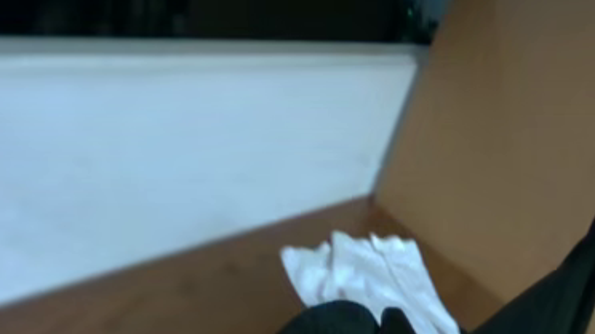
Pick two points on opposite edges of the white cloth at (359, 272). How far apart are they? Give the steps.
Physical size ≈ 31.4 cm
Opposite edges: (298, 247), (447, 310)
Size in pixels = √((447 - 298)² + (310 - 247)²) = 162 px
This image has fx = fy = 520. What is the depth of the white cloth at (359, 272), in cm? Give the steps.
Distance from the camera = focal length × physical size / size in pixels = 520 × 31.4 / 162 = 100.8 cm
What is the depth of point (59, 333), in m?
0.721
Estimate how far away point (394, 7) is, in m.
1.220
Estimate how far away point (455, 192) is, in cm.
115.2
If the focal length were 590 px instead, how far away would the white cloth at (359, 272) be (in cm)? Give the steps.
Distance from the camera = focal length × physical size / size in pixels = 590 × 31.4 / 162 = 114.4 cm
